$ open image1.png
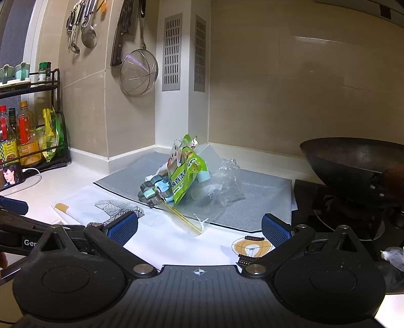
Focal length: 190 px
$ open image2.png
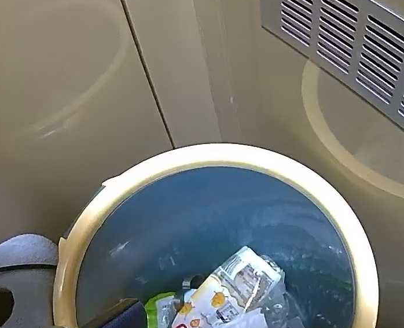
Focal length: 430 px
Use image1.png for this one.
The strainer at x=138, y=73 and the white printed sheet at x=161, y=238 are 50.1 cm apart.
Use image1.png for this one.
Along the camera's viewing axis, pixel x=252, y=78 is 63.4 cm out.
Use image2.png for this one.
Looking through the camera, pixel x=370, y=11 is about 16.9 cm away.
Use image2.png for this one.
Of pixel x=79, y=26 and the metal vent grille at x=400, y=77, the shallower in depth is the metal vent grille at x=400, y=77.
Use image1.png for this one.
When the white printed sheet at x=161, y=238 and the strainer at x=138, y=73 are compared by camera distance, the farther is the strainer.
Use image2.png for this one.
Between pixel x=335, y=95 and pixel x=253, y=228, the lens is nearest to pixel x=335, y=95.
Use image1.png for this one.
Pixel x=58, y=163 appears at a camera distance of 61.8 cm.
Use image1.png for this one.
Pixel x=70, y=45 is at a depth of 51.7 cm.
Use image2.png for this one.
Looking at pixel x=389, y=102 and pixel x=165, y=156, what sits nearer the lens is pixel x=389, y=102.
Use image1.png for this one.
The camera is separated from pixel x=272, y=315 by 3.4 cm.
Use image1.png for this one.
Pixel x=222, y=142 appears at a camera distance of 75.7 cm.
